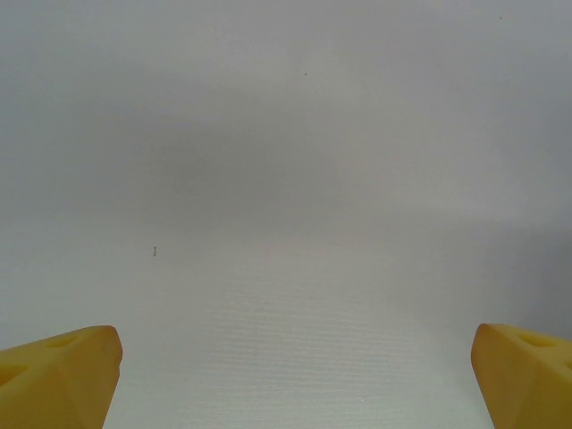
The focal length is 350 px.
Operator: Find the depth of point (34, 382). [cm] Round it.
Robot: Its depth is about 6 centimetres.
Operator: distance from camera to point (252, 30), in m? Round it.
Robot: Around 0.25 metres.
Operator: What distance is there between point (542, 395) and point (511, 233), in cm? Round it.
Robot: 24 centimetres or so.
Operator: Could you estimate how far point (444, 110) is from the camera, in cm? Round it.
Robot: 28 centimetres or so.
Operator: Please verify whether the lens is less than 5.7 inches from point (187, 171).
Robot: No
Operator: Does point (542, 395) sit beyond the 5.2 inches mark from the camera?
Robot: No
